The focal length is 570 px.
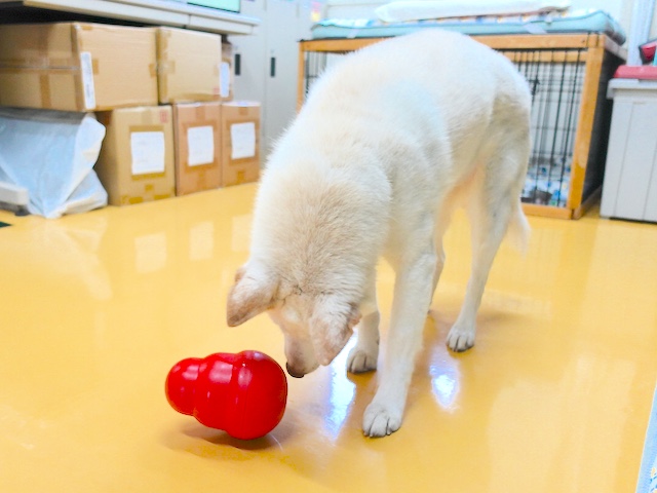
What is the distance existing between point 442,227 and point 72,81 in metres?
2.06

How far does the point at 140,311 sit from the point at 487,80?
4.04ft

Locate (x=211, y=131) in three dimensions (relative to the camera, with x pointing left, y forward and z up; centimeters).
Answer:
(73, 357, 72)

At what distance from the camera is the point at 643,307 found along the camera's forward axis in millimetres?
1985

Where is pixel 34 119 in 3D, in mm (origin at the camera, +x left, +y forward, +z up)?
(1606, 3105, 692)

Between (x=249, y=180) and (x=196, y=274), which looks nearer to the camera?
(x=196, y=274)

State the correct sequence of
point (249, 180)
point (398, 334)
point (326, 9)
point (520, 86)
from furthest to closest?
point (326, 9), point (249, 180), point (520, 86), point (398, 334)

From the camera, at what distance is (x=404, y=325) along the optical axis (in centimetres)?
128

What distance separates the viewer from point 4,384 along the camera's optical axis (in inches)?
53.1

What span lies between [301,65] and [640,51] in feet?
7.13

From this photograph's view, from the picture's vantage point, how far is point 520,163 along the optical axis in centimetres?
167

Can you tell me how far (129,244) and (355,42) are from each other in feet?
6.54

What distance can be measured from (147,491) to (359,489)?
0.39 m

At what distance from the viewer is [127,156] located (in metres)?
3.08

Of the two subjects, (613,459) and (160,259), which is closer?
(613,459)

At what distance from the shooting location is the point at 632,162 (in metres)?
3.20

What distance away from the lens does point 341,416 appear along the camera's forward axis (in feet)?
4.27

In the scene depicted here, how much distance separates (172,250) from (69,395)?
1.15 metres

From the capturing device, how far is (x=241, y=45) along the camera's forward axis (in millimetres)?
4238

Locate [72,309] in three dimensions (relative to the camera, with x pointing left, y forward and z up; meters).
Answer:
(0.80, 1.78, -0.20)

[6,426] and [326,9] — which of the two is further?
[326,9]

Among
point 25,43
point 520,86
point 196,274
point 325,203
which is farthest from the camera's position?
point 25,43

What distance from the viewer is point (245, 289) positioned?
1.02m
